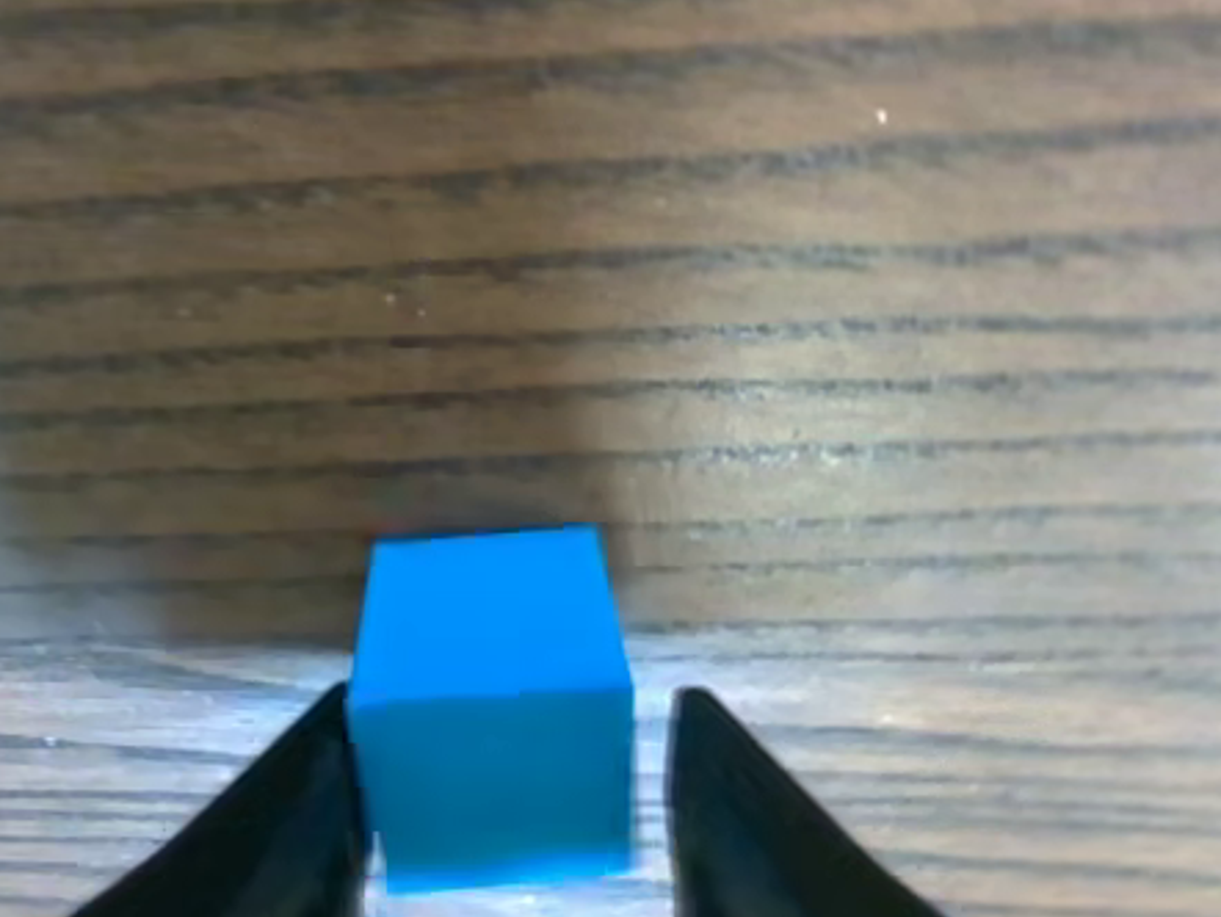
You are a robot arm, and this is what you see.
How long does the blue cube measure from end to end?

3.5 cm.

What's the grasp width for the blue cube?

2.5 cm.

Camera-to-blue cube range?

7.8 cm.

